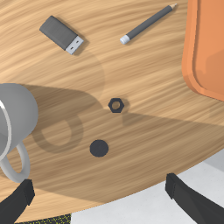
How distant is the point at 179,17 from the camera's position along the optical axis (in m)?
0.19

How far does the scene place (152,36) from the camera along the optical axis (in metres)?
0.19

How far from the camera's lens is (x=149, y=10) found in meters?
0.19

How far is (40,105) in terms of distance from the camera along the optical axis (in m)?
0.19

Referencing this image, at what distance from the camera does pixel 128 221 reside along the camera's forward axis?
48.0 cm

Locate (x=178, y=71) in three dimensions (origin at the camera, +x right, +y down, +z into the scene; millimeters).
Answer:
(86, -51, 206)

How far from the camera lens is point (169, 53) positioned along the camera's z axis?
0.20 m

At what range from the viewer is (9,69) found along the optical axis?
0.586 feet

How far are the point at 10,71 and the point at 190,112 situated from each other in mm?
237

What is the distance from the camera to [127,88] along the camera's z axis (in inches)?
7.93

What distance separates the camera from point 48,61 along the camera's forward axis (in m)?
0.18

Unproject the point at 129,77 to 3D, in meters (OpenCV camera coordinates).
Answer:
(0.021, -0.041, 0.199)

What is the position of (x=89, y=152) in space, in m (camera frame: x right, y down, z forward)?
(-0.027, 0.051, 0.209)
